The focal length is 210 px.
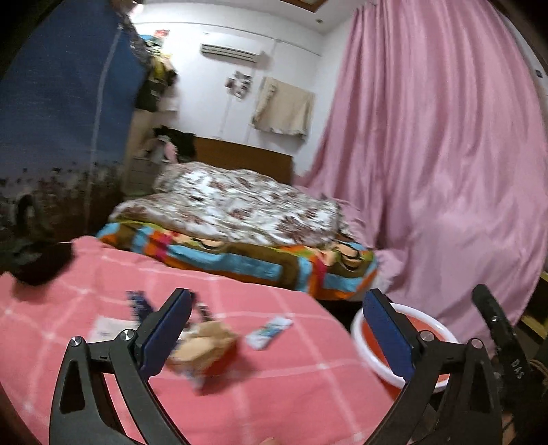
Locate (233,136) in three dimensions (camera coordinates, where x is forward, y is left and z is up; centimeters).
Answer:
(245.1, 52.3, 120.7)

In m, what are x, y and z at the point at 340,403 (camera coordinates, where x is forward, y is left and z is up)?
(0.162, -0.071, -0.187)

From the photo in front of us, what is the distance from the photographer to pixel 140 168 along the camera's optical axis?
1.794 meters

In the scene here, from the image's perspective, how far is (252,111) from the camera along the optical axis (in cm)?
240.5

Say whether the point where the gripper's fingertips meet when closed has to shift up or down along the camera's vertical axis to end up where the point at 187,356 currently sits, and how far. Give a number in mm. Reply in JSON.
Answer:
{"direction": "down", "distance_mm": 72}

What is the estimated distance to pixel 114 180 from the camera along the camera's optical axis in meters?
1.269

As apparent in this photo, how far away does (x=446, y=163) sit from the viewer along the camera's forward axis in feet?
2.195

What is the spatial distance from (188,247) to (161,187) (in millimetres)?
1047

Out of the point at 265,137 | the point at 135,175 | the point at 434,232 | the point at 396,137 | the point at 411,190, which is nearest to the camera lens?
the point at 434,232

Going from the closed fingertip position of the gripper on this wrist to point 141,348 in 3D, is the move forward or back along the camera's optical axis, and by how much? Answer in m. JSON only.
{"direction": "back", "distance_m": 0.074}

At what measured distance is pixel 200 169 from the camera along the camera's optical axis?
136.5cm

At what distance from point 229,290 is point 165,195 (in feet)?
3.247

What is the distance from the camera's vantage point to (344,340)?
0.285 metres

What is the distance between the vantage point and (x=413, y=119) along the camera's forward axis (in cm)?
86.0

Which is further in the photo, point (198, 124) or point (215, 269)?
point (198, 124)

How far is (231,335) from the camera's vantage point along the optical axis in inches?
7.01

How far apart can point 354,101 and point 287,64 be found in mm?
1613

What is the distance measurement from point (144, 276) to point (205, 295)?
0.362 feet

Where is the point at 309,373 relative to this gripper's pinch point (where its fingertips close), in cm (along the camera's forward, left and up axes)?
(6.8, -4.0, -12.7)

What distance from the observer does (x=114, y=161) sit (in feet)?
3.907

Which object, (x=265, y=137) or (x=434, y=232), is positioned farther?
(x=265, y=137)

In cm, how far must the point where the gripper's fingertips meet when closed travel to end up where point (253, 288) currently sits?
24.1

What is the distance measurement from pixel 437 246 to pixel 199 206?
3.571 feet

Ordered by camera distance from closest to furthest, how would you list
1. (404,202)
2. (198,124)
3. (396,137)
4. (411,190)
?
(411,190) < (404,202) < (396,137) < (198,124)

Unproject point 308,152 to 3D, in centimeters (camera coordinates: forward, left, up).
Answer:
(249.2, -42.0, 98.5)

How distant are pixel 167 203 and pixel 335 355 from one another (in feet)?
3.097

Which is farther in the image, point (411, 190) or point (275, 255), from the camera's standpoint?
point (411, 190)
